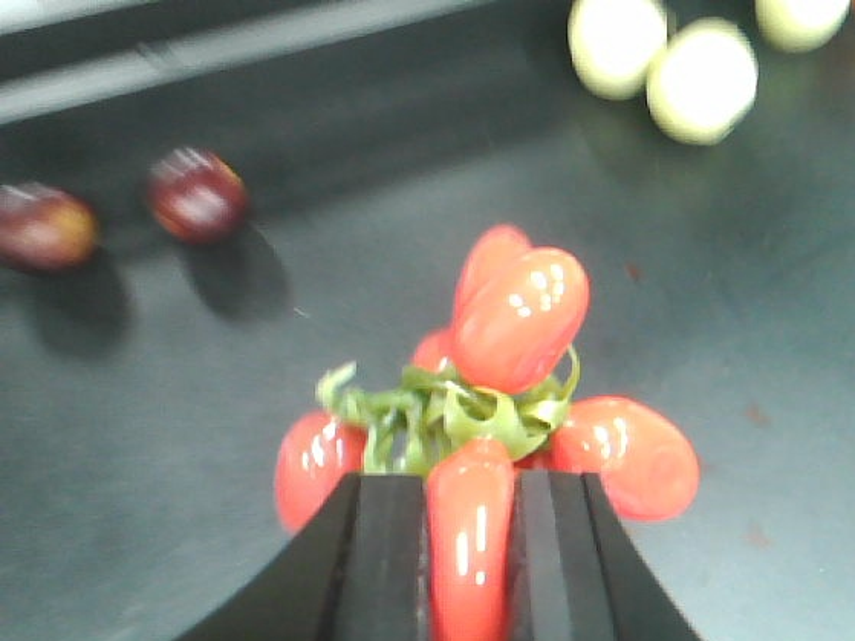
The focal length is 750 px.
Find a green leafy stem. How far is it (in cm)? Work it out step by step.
Position in the image: (416, 421)
Opposite edges: (345, 422), (569, 405)
Size in the image = √((569 − 345)² + (422 − 405)²) = 225 px
Actual size ≈ 4.8 cm
Distance from the camera = focal length × actual size / size in the image = 750 × 4.8 / 225 = 16.0 cm
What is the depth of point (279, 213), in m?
0.584
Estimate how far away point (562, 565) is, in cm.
9.1
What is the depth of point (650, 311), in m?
0.525
